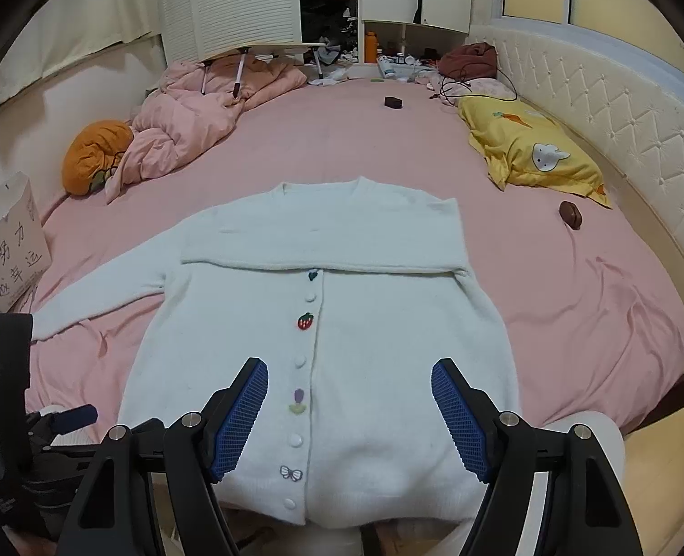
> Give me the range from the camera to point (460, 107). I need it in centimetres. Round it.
83
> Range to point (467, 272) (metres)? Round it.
0.35
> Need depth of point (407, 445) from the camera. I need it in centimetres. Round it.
23
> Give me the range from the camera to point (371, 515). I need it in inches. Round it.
8
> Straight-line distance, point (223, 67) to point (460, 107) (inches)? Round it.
41
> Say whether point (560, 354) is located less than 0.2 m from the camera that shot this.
nope
